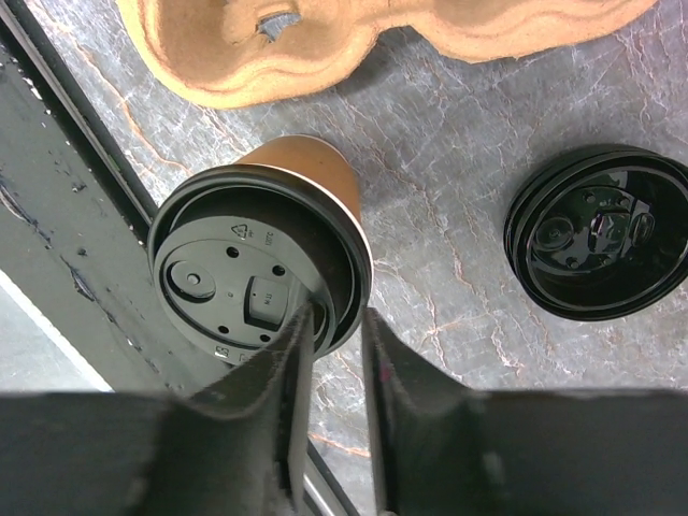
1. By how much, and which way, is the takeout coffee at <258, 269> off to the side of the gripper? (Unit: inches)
1 in left.
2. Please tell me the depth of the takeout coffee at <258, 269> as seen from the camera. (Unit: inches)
6 in.
